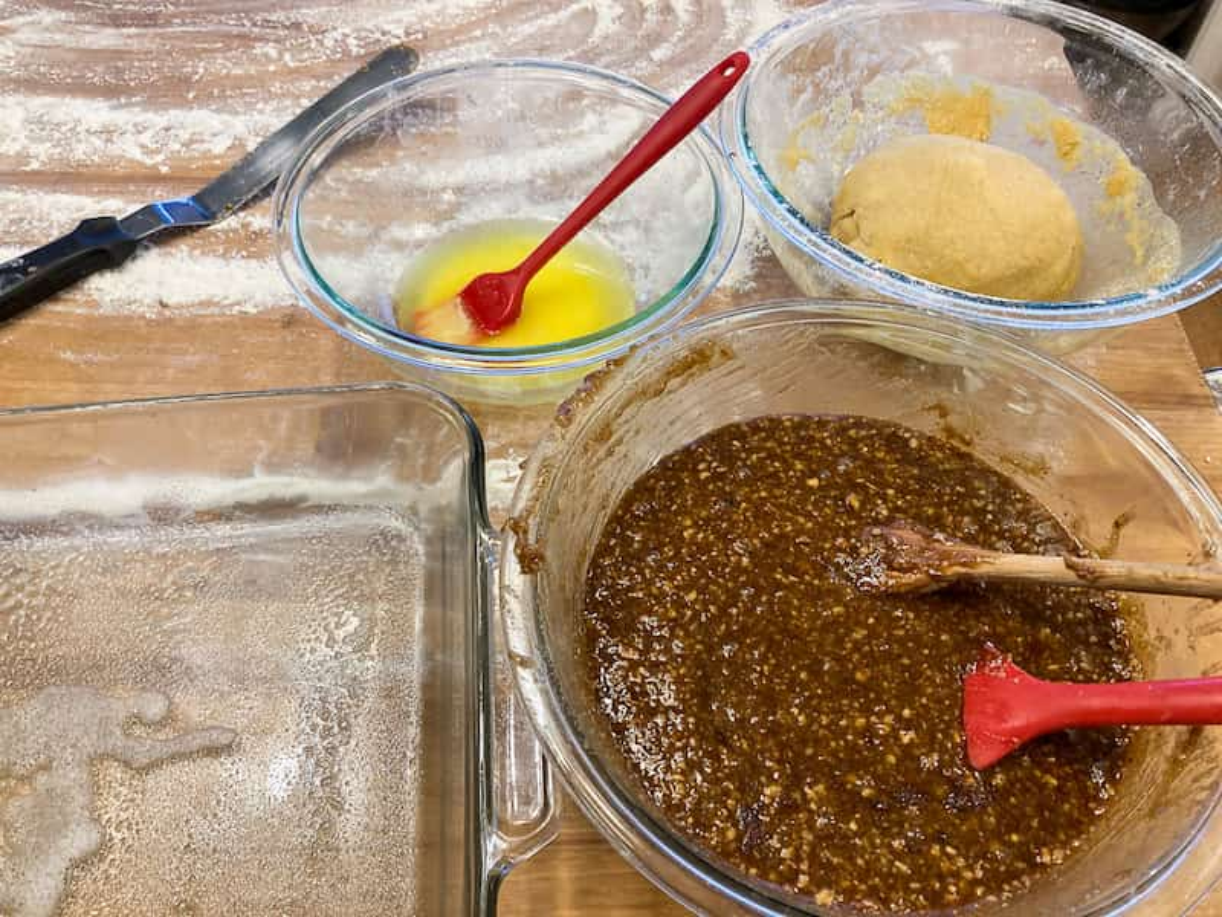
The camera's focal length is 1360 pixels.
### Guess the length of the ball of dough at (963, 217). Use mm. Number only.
113

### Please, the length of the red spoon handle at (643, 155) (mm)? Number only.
136

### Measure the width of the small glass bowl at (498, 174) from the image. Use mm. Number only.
225

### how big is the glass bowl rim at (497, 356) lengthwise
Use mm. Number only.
203

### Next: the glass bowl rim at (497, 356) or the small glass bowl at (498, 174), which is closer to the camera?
glass bowl rim

